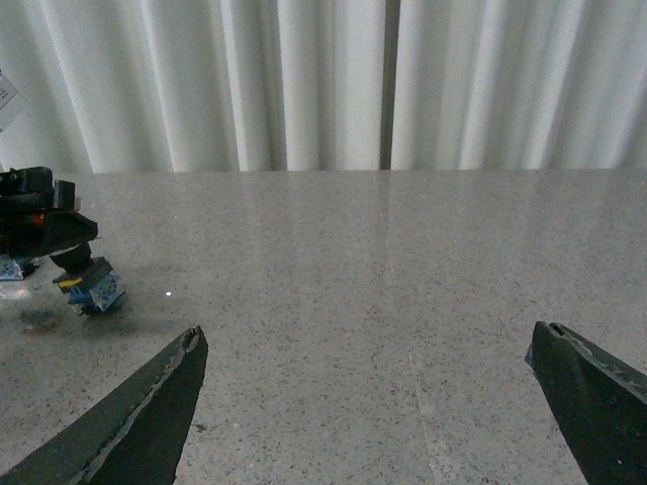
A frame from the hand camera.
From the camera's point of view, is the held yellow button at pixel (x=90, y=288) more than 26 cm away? yes
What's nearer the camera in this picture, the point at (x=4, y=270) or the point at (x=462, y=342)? the point at (x=462, y=342)
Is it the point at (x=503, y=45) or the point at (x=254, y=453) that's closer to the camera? the point at (x=254, y=453)
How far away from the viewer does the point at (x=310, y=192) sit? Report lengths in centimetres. ~59.9 cm
